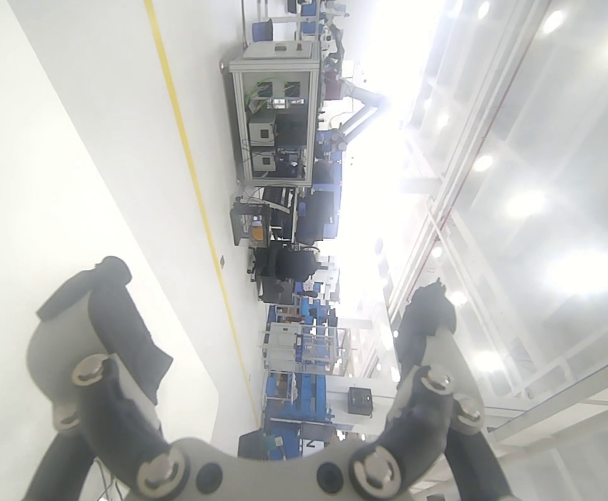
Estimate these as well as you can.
How far is point (172, 326) from where the picture was taken?
Options: 23 inches | 36 inches
23 inches
How far is point (166, 54) from where the picture was taken?
Options: 161 inches | 67 inches | 104 inches
67 inches
How far is point (2, 179) from where the picture was taken?
Options: 17 inches | 6 inches | 10 inches | 4 inches
10 inches
